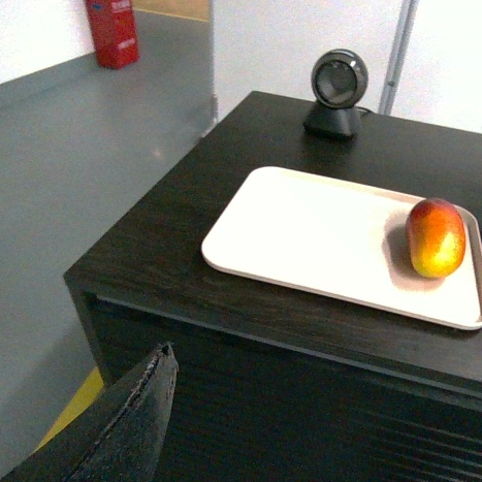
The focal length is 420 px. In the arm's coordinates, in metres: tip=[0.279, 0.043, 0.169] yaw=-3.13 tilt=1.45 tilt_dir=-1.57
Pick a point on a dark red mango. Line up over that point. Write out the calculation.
Dark red mango: at (436, 237)
Going straight down, the gripper lands: below the picture
Gap right in the picture ~ 0.147 m
Gap up in the picture ~ 0.283 m
Picture right, in the arm's axes = (cos(yaw), sin(yaw)) = (cos(-3.13), sin(-3.13)) = (-1.000, -0.012)
Picture up, in the arm's axes = (-sin(yaw), cos(yaw)) = (0.012, -1.000)
Move = gap right * picture right + gap up * picture up = 0.147 * (-1.000, -0.012) + 0.283 * (0.012, -1.000) = (-0.144, -0.285) m
New position = tip + move = (0.279, 0.043) + (-0.144, -0.285) = (0.135, -0.242) m
Distance to move = sqrt((-0.144)**2 + (-0.285)**2) = 0.319 m
Lined up already (within 0.02 m)? 0.319 >= 0.02, so no
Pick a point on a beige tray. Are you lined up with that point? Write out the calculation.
Beige tray: at (304, 232)
Going straight down, the gripper lands: below the picture
Gap right in the picture ~ 0.019 m
Gap up in the picture ~ 0.341 m
Picture right, in the arm's axes = (cos(yaw), sin(yaw)) = (cos(-3.13), sin(-3.13)) = (-1.000, -0.012)
Picture up, in the arm's axes = (-sin(yaw), cos(yaw)) = (0.012, -1.000)
Move = gap right * picture right + gap up * picture up = 0.019 * (-1.000, -0.012) + 0.341 * (0.012, -1.000) = (-0.015, -0.341) m
New position = tip + move = (0.279, 0.043) + (-0.015, -0.341) = (0.264, -0.298) m
Distance to move = sqrt((-0.015)**2 + (-0.341)**2) = 0.341 m
Lined up (within 0.02 m)? 0.341 >= 0.02, so no
